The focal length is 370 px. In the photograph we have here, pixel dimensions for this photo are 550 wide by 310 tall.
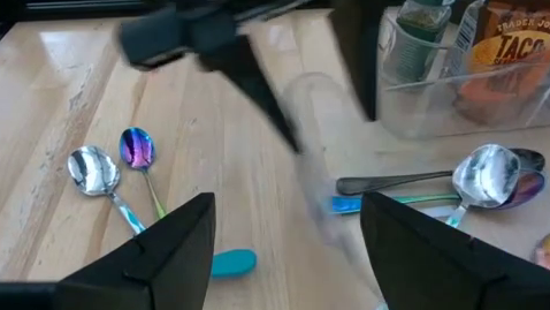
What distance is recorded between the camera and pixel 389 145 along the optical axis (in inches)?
14.32

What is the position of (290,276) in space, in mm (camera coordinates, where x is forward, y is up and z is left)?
(269, -86, -11)

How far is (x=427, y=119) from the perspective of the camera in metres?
0.38

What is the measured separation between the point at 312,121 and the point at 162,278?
335 mm

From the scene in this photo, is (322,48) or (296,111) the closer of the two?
(296,111)

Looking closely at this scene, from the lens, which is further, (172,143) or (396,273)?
(172,143)

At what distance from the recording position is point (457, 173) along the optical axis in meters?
0.32

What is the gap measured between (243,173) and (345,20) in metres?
0.17

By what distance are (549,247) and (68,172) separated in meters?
0.40

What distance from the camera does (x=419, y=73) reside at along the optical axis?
1.216 ft

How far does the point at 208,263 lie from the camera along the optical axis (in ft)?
0.31

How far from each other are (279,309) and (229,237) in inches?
2.60

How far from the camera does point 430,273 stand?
0.07 metres

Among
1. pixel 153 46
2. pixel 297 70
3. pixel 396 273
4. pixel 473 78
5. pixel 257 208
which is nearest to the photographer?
pixel 396 273

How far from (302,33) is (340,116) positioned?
0.595 ft

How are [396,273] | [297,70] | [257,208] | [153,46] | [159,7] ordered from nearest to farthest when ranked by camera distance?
[396,273]
[153,46]
[257,208]
[297,70]
[159,7]

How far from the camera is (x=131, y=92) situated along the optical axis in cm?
41.7

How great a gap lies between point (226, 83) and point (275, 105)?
9.50 inches

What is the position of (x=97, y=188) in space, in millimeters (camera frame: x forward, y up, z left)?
(305, -28, 151)

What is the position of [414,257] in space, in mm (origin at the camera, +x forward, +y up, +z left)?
(79, -21, -29)

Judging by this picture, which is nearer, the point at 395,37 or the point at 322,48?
the point at 395,37

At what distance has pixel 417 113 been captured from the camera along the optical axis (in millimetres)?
370

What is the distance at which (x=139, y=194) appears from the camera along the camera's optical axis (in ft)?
1.04
